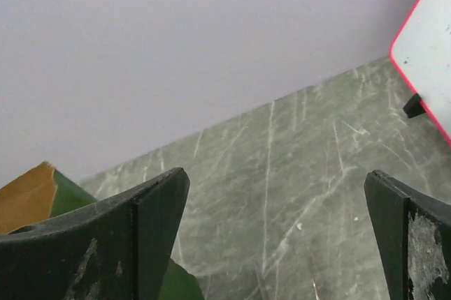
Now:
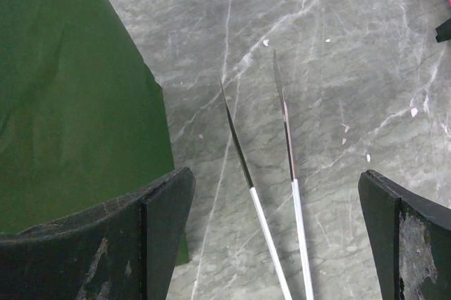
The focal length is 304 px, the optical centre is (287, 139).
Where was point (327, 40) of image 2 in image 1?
[355, 219]
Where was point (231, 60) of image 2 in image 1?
[269, 246]
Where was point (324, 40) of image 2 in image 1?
[352, 219]
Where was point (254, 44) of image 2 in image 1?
[289, 228]
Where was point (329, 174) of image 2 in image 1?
out of view
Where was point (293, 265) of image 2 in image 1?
out of view
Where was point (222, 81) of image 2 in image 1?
[263, 270]
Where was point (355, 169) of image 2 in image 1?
out of view
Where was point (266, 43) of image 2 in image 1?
[300, 227]
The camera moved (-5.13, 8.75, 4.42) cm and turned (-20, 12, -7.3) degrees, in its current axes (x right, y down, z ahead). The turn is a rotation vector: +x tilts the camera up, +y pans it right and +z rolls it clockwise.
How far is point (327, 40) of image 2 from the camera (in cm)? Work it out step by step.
In image 1: (355, 219)
Lens distortion: small
With the camera's turn undone = (355, 219) rotated by (20, -12, 7.3) degrees = (285, 114)
Shift in y = 114 − 40 = 74 px
Pixels from centre = 114 − 139 = -25 px
Depth = (focal length × move down − pixels from centre × move ahead) / shift = (304 × 8.75 − (-25) × 4.42) / 74 = (2660 − (-110.5)) / 74 = 2770.5 / 74 = 37.4 cm
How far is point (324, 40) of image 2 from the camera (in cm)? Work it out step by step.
In image 1: (352, 219)
Lens distortion: small
With the camera's turn undone = (352, 219) rotated by (20, -12, 7.3) degrees = (282, 114)
Shift in y = 114 − 40 = 74 px
Pixels from centre = 114 − 139 = -25 px
Depth = (focal length × move down − pixels from centre × move ahead) / shift = (304 × 8.75 − (-25) × 4.42) / 74 = (2660 − (-110.5)) / 74 = 2770.5 / 74 = 37.4 cm
